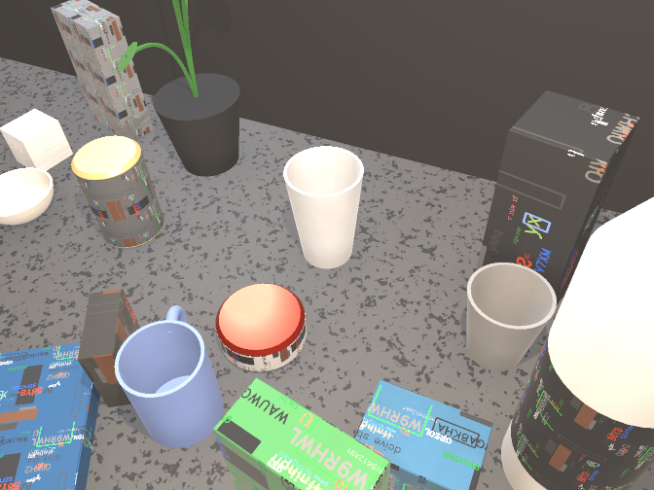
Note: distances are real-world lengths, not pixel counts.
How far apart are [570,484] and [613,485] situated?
0.025 meters

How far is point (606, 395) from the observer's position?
30.9cm

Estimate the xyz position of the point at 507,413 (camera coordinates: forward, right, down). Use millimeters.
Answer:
(488, 153, 144)

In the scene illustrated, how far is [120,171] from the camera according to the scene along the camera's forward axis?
0.568 meters

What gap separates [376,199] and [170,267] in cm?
25.5

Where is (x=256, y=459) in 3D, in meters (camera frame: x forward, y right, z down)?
(0.285, -0.036, 0.109)

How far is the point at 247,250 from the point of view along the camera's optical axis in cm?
63.2

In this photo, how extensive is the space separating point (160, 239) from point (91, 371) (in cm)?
22.2

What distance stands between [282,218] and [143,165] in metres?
0.170

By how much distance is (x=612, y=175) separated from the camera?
17.87 inches

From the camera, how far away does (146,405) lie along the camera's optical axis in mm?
422

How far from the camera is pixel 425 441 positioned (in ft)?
1.331

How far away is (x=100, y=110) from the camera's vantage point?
0.792 m

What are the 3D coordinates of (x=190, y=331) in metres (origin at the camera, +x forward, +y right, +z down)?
(0.455, -0.112, 0.070)

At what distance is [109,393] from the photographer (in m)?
0.485

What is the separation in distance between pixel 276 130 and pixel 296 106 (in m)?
0.090

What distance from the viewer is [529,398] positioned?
1.267ft
